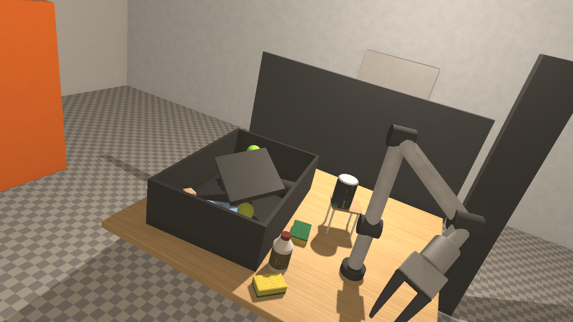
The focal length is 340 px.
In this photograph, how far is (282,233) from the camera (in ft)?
3.351

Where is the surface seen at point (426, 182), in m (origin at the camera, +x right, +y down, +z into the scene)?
(0.356, 0.054, 0.870)

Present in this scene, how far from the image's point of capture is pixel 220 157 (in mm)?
1263

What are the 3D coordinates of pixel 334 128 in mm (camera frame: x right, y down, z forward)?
(232, -155, 1651)

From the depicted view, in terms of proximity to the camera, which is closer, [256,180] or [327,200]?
[256,180]

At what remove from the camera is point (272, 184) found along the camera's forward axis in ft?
4.003

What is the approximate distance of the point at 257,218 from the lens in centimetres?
127.3

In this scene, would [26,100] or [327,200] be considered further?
[26,100]

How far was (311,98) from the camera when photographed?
1651mm

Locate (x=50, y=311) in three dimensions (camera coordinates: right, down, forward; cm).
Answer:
(-99.1, 63.3, 144.3)

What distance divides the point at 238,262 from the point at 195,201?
0.743 ft

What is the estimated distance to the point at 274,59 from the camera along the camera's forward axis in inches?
65.59

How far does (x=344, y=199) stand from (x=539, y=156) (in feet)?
3.086

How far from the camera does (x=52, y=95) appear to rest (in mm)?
2099

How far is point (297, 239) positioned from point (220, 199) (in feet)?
1.141

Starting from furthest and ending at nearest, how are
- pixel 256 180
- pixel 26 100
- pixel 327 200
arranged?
1. pixel 26 100
2. pixel 327 200
3. pixel 256 180

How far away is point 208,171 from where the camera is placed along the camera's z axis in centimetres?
140.4

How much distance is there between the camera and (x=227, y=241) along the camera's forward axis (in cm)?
102.9

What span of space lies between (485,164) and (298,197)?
36.42 inches

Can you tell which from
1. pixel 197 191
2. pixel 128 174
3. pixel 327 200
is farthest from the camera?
pixel 128 174

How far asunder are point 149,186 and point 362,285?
732mm

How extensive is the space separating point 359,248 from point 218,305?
0.913m

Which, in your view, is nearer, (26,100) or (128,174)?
(26,100)
